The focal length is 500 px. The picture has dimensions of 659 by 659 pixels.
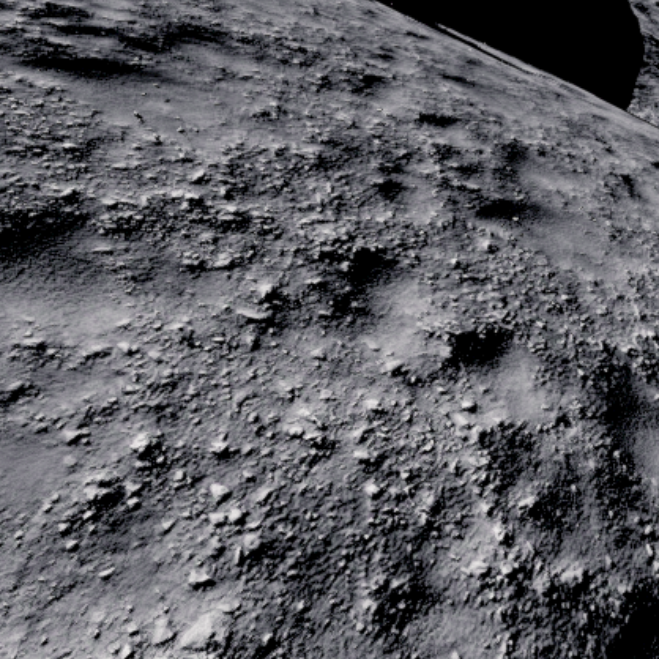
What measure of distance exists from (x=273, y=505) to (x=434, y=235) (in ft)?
9.69

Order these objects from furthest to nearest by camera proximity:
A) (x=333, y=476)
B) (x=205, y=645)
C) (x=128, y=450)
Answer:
(x=333, y=476) → (x=128, y=450) → (x=205, y=645)

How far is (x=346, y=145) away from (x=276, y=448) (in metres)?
3.65

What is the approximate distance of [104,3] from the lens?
5823 mm

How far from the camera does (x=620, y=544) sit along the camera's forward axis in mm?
2663

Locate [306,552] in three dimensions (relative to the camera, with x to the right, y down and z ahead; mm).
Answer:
(-94, 993, 2215)

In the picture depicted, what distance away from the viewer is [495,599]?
2269 millimetres

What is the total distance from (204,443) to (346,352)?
41.9 inches

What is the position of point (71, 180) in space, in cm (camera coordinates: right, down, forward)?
(-169, -98, 358)

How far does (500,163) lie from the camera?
619 cm

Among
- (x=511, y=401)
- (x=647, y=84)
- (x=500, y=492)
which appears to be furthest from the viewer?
(x=647, y=84)

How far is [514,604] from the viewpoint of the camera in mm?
2274

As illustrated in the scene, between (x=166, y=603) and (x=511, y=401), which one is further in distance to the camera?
(x=511, y=401)

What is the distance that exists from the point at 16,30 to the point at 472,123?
511 centimetres

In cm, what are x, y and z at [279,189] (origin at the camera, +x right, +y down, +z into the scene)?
(-39, -114, 426)

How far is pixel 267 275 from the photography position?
3464mm

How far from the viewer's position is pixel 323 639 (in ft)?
6.52

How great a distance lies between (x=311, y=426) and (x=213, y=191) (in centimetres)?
216

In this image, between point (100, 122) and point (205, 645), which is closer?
point (205, 645)

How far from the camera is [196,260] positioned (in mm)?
3369

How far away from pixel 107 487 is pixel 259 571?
0.73 meters

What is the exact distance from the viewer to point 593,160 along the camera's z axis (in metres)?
7.59

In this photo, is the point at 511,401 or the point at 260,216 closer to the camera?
the point at 511,401
